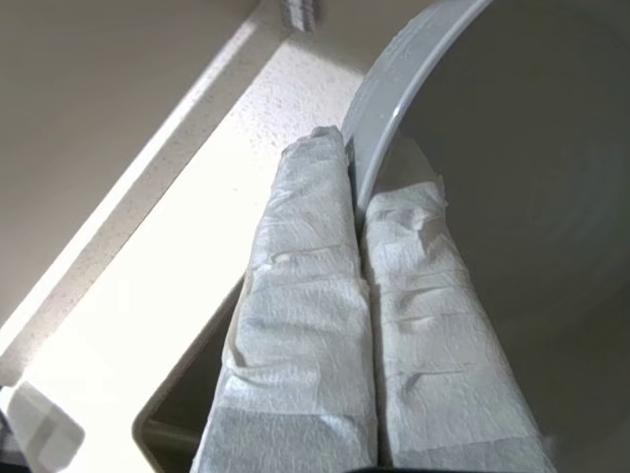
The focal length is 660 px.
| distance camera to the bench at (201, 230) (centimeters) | 62.1 |
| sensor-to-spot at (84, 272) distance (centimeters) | 66.0 |
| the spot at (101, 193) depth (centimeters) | 65.0 |
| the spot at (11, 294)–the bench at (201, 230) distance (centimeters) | 20.4 |
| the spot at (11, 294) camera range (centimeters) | 63.8 |
